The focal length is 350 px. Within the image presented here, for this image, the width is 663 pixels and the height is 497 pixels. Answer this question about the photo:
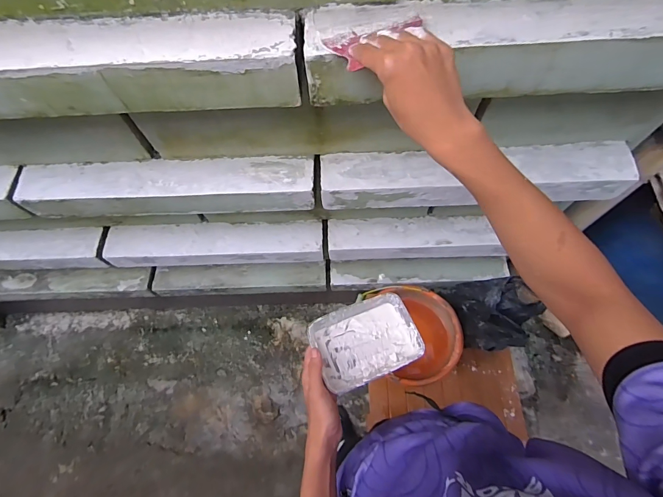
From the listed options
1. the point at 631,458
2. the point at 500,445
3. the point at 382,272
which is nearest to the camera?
the point at 631,458

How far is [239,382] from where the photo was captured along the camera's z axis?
149.3 centimetres

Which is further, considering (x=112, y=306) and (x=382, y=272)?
(x=112, y=306)

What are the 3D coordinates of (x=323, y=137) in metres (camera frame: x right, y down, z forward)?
(-0.016, -0.209, 0.653)

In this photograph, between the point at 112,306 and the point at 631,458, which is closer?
the point at 631,458

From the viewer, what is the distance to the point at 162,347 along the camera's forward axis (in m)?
1.55

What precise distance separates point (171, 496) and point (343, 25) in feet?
5.27

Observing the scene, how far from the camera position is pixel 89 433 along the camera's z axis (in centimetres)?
139.4

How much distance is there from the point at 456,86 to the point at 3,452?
6.595ft

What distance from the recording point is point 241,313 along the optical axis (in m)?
1.60

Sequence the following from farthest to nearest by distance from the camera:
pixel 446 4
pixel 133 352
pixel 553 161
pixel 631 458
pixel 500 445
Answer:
pixel 133 352 → pixel 553 161 → pixel 500 445 → pixel 446 4 → pixel 631 458

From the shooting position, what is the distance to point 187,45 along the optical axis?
1.381 feet

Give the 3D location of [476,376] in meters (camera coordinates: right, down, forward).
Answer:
(0.444, 0.392, 1.060)

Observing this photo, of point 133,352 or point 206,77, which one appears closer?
point 206,77

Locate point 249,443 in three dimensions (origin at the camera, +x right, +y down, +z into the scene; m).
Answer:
(-0.329, 0.784, 1.385)

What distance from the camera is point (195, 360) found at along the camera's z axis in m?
1.53

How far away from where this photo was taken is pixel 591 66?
0.43 metres

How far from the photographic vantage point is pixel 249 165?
2.280 feet

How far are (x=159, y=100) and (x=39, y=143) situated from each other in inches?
15.35

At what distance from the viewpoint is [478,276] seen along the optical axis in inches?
45.81

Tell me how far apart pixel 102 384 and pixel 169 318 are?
0.37 meters

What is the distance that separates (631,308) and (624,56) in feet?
1.02

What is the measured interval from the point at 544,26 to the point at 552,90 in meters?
0.09
